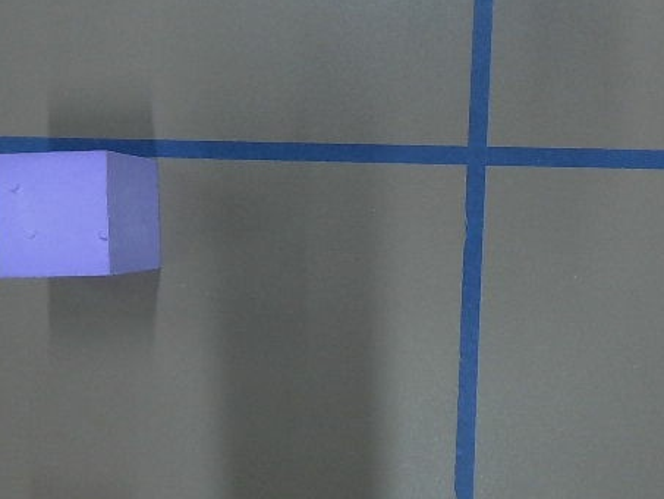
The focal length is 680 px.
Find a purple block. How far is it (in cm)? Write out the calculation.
Pixel: (72, 213)
Endpoints: (72, 151), (75, 274)
Size in the image = sqrt((75 - 72)^2 + (274 - 151)^2) = 123 px
Actual size ≈ 5.9 cm
Distance from the camera = focal length * actual size / size in the image = 680 * 5.9 / 123 = 32.6 cm
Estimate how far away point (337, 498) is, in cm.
37.2
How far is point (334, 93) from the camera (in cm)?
37.2
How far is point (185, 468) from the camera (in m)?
0.381
